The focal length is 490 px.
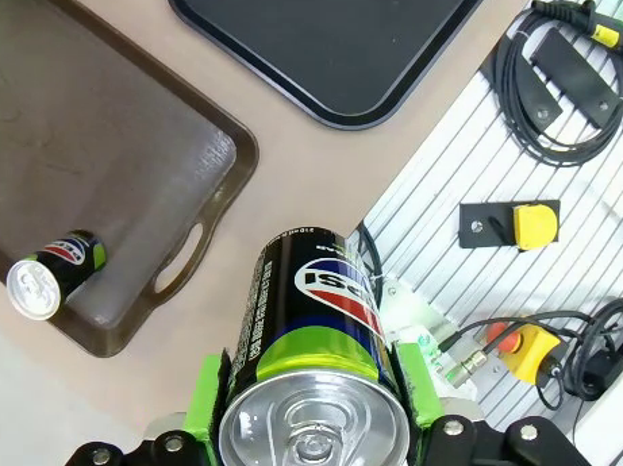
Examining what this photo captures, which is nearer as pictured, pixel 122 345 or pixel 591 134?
pixel 122 345

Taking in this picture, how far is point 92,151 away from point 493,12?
428mm

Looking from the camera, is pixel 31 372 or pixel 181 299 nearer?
pixel 181 299

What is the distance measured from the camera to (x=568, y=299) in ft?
2.220

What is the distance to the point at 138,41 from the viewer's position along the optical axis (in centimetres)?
43.0

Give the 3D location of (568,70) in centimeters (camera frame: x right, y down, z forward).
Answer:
(35.8, -22.4, 59.2)

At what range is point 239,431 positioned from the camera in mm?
112

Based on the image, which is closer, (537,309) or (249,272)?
(249,272)

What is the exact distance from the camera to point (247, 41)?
0.434m

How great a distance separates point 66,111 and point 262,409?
0.433 meters

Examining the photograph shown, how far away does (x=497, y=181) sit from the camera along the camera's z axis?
63.1 centimetres

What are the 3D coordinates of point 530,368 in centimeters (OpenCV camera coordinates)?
(29.7, 18.4, 60.4)

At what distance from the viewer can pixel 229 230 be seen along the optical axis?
0.474 m

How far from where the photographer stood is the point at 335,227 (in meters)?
0.478

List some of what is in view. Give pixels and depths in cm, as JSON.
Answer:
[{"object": "dark soda can", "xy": [312, 372], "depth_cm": 10.8}]

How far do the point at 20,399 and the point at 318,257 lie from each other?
67.14 inches

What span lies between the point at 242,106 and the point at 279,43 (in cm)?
6.9

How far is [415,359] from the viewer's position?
0.426 feet
